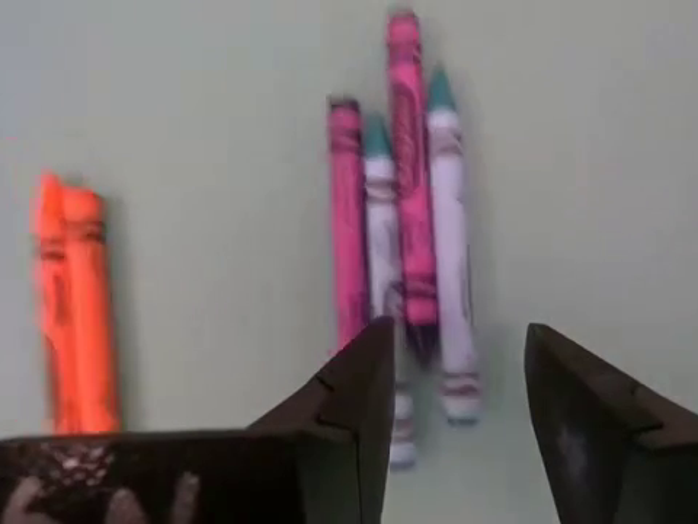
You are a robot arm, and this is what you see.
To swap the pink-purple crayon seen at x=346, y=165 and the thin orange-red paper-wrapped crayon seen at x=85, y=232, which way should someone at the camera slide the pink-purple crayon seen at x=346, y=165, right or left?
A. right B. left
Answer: B
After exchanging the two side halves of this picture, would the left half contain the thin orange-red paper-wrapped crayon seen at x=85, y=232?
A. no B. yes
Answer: A
